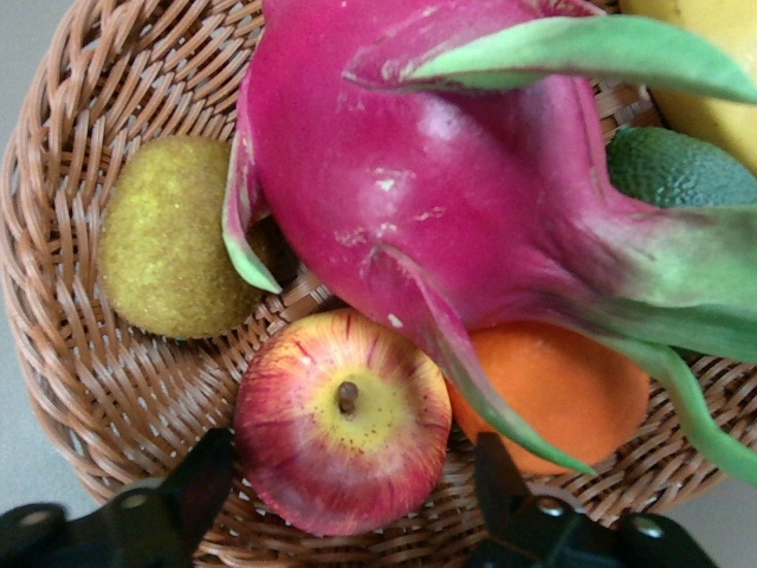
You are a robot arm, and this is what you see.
**Question:** Suppose the camera were aimed squarely at the orange at [557, 389]. Which way, right or left, should it pan to center the apple?
**Answer:** left

**Question:** If you traced a finger across the picture starting from its right side, would it hit the orange at [557, 389] after the apple?
**Answer:** no

**Question:** Suppose the image is mirrored so that its top and bottom trade places. Is the basket at [72, 355] then on the right or left side?
**Answer:** left

**Question:** Where would the basket at [72, 355] land, top or bottom, once the image is given a quarter-turn clockwise?
**Answer:** top

